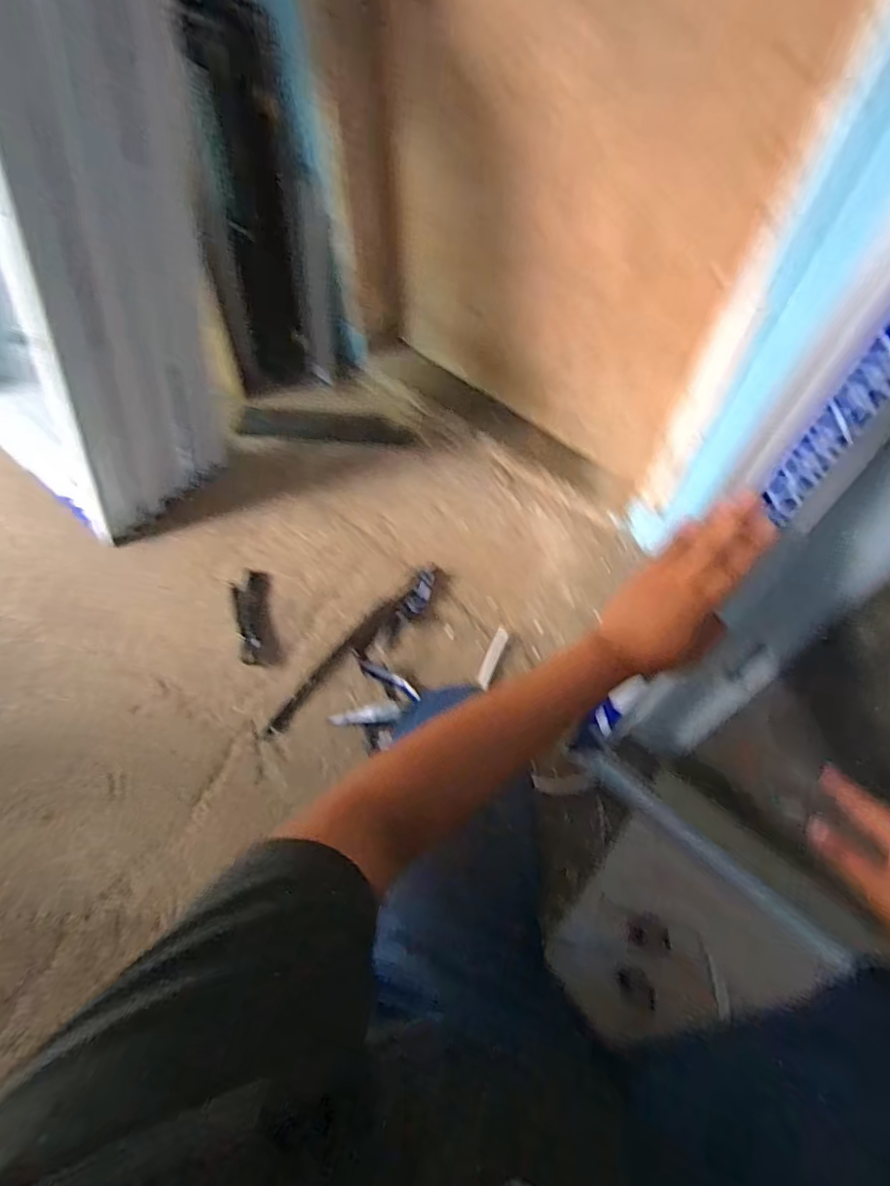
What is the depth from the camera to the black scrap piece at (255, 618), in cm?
100.4
